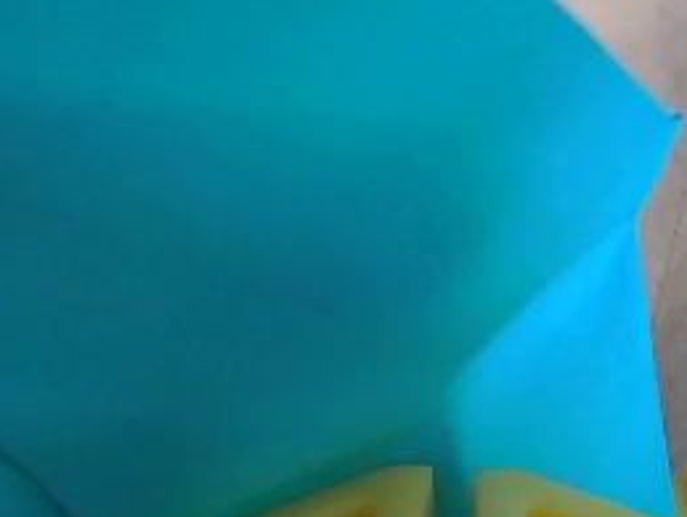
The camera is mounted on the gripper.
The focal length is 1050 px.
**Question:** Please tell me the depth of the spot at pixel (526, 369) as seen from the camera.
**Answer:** 9.9cm

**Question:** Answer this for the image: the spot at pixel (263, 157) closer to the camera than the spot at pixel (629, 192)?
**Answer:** Yes

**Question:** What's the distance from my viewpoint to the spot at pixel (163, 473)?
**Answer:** 7.9cm

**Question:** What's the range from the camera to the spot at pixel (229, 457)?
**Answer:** 8.2cm

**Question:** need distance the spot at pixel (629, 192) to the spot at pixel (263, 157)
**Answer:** 4.5cm

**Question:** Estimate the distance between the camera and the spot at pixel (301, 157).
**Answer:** 7.8cm

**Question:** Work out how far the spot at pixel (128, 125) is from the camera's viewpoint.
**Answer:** 6.9cm

